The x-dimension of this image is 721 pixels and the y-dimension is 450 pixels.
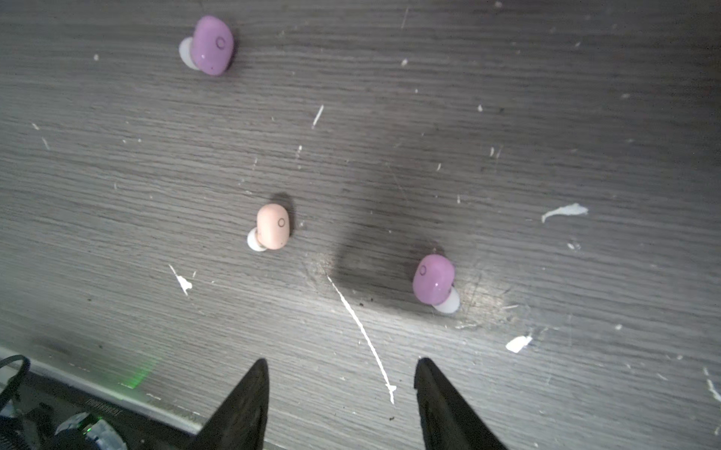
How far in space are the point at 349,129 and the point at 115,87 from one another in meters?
0.135

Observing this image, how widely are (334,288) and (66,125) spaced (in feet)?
0.619

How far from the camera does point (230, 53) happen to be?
118mm

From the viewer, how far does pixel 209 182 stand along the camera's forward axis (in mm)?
140

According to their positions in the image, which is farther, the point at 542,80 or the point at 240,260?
the point at 240,260

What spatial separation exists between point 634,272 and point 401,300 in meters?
0.095

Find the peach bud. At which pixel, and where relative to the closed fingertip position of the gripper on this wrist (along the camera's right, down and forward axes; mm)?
(273, 226), offset (-33, -51, 27)

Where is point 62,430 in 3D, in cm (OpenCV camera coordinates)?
(-21.5, 14.6, 19.1)

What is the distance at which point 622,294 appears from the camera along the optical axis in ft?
0.347

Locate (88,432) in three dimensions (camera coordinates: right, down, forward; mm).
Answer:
(-193, 145, 189)

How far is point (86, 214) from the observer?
0.549 feet

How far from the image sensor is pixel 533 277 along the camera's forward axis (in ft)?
0.369

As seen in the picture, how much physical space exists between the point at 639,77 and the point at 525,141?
38 mm

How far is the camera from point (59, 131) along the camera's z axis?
0.514ft

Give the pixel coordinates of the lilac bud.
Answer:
(212, 45)

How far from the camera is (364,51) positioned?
108 millimetres

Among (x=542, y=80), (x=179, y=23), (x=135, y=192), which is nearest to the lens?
(x=542, y=80)

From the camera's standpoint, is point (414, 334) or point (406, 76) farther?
point (414, 334)

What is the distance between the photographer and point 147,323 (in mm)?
177
